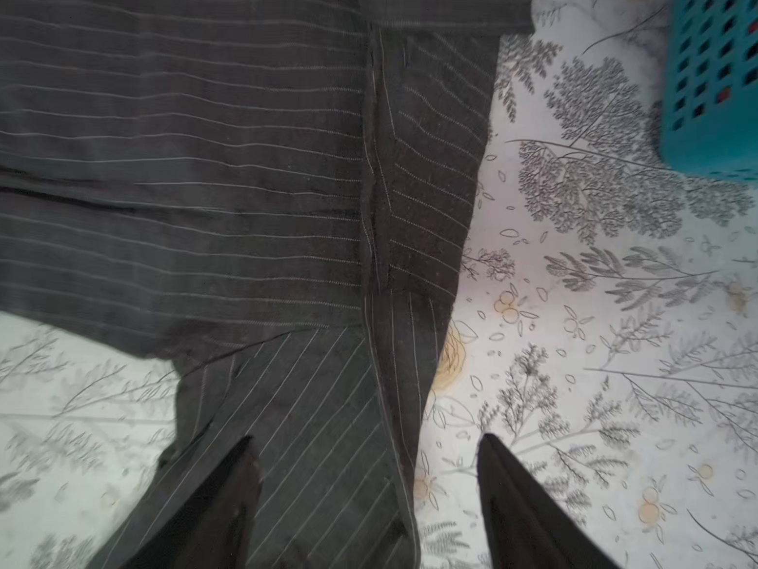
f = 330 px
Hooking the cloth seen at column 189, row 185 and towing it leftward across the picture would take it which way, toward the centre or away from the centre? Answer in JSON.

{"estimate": "away from the centre"}

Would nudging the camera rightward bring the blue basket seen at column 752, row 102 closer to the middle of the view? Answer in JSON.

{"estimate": "yes"}

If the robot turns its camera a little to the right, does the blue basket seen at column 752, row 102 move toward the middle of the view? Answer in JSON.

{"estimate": "yes"}

